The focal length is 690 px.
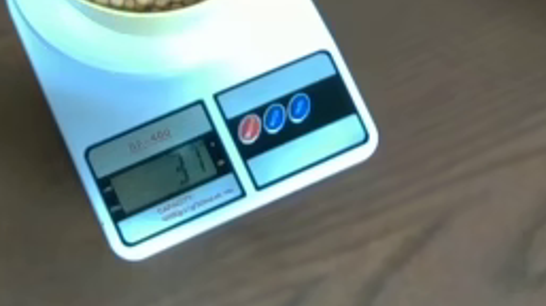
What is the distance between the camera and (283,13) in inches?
14.96

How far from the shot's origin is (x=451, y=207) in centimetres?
38.3

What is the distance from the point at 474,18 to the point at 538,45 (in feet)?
0.13

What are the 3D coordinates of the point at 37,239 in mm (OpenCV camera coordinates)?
(-123, 45, 347)

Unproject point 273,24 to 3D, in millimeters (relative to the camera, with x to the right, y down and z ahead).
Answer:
(-1, -68, 377)

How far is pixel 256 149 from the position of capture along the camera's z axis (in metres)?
0.36

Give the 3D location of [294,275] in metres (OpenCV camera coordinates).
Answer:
(0.010, 0.064, 0.360)

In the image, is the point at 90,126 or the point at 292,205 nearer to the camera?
the point at 90,126

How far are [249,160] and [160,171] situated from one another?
0.05 m

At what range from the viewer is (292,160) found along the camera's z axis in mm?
362

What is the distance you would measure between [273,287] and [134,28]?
147 millimetres

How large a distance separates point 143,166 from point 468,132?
181 millimetres

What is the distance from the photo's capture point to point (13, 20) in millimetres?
360

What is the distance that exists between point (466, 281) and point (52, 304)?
0.21m

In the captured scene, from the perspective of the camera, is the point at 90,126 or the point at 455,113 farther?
the point at 455,113

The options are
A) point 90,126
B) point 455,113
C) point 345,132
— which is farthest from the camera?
point 455,113

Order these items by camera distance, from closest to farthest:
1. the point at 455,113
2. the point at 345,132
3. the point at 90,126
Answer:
the point at 90,126
the point at 345,132
the point at 455,113

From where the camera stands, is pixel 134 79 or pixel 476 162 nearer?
pixel 134 79

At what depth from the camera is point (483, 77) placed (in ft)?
1.34

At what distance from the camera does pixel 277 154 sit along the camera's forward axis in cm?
36.1

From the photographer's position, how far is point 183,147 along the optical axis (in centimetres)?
35.3

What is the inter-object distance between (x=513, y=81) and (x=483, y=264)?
108 mm

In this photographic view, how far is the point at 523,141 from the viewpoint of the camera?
1.316 feet
